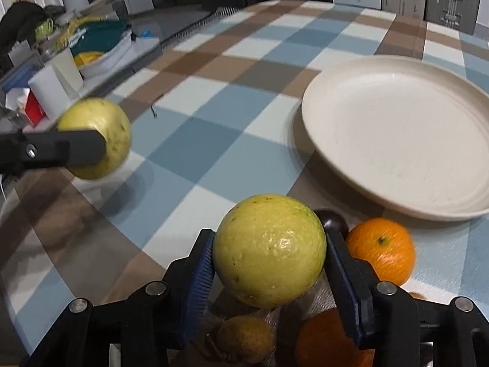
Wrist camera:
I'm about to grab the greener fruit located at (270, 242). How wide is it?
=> 43 millimetres
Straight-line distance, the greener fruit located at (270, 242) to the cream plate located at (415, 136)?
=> 174 millimetres
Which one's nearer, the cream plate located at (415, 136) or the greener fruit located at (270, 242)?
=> the greener fruit
